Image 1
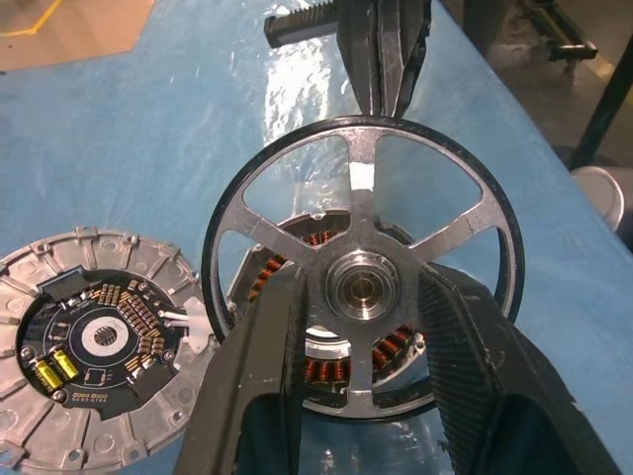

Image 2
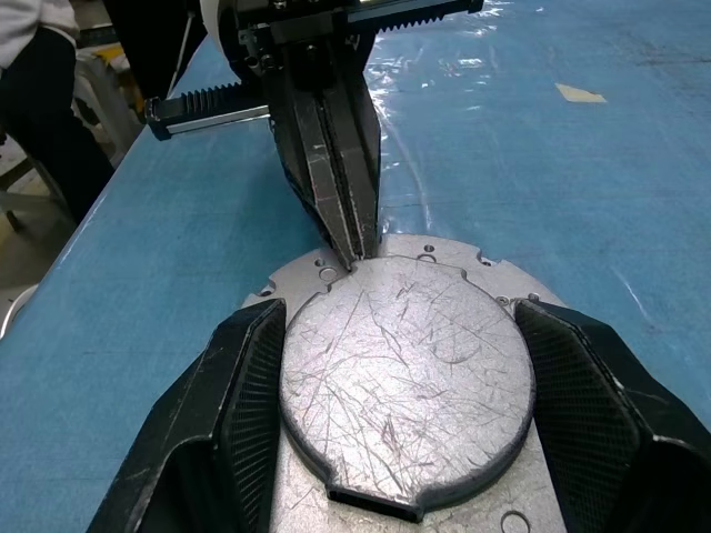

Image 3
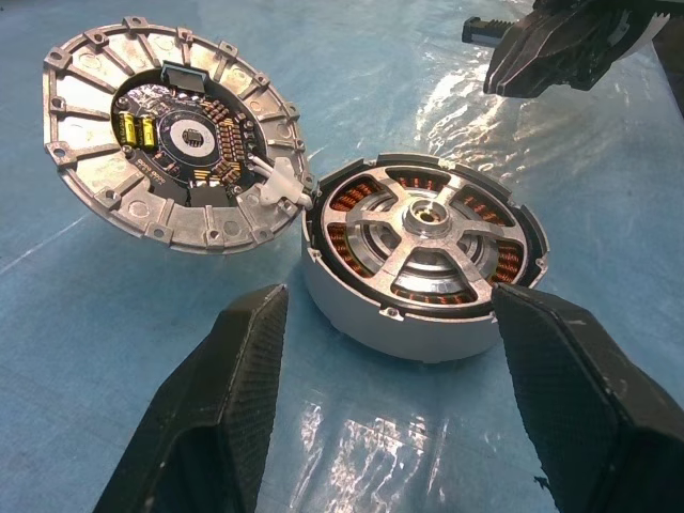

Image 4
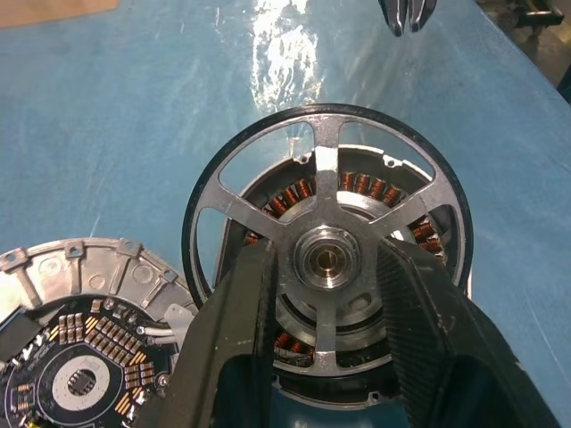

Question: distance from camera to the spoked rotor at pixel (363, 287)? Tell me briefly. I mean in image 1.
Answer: It's about 0.10 meters away.

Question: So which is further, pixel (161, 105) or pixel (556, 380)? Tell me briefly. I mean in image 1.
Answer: Farther: pixel (161, 105)

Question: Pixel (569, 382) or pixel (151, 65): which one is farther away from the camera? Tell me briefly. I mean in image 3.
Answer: The more distant is pixel (151, 65).

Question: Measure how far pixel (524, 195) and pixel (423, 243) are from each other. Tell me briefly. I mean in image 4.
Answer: Close to 0.09 meters.

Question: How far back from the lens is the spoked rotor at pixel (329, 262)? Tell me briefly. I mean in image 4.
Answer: Close to 0.11 meters.

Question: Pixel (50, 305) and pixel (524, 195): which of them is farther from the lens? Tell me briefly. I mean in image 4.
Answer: Looks like pixel (524, 195).

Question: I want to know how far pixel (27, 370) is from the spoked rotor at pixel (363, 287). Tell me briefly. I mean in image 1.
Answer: Straight line: 0.12 meters.

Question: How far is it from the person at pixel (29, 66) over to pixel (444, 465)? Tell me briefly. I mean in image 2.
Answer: Roughly 1.22 meters.

